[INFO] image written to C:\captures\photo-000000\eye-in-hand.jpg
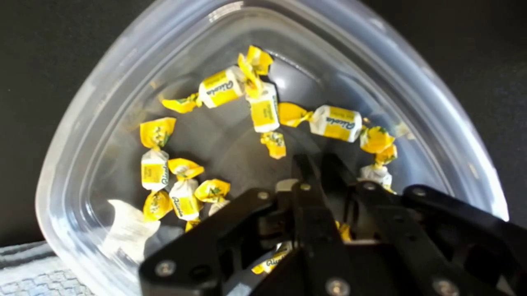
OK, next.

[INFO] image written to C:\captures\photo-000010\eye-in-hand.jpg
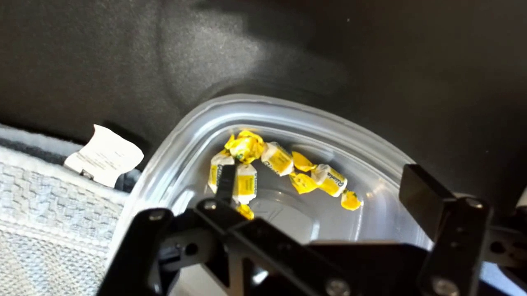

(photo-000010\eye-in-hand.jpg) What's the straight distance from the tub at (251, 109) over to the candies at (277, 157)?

approximately 35 millimetres

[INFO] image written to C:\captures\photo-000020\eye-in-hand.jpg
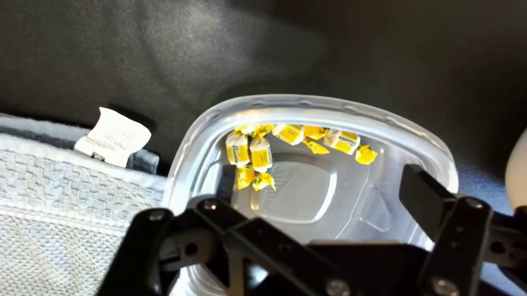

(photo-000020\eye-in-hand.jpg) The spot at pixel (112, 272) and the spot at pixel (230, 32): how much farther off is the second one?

approximately 105 millimetres

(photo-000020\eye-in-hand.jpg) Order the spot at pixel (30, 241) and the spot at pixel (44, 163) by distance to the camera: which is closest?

the spot at pixel (44, 163)

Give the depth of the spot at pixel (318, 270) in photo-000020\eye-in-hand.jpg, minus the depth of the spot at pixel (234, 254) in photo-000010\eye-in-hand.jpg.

-21 millimetres

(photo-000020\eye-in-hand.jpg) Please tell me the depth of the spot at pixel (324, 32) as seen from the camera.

approximately 190 millimetres

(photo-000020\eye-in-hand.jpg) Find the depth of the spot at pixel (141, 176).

approximately 200 millimetres

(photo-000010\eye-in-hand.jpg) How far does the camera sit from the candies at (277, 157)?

approximately 190 millimetres

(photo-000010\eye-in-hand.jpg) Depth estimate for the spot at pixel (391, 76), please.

approximately 189 millimetres

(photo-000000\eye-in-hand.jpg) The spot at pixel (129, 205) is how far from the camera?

approximately 186 millimetres

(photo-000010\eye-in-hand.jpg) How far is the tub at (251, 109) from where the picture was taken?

approximately 188 millimetres

